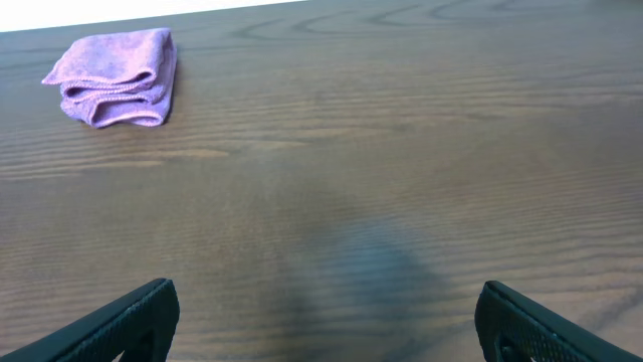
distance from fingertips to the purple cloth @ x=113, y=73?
About 13.7 in straight-line.

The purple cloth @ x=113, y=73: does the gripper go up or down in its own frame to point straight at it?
Shift up.

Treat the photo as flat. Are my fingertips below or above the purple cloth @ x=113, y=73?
The fingertips appear below the purple cloth @ x=113, y=73 in the photo.

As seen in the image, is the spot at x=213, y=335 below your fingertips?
Yes.

